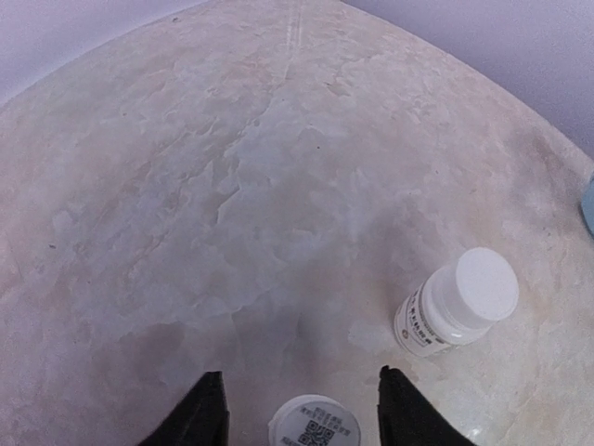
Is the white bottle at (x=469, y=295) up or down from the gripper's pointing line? Up
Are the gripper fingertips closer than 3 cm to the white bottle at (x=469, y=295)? No
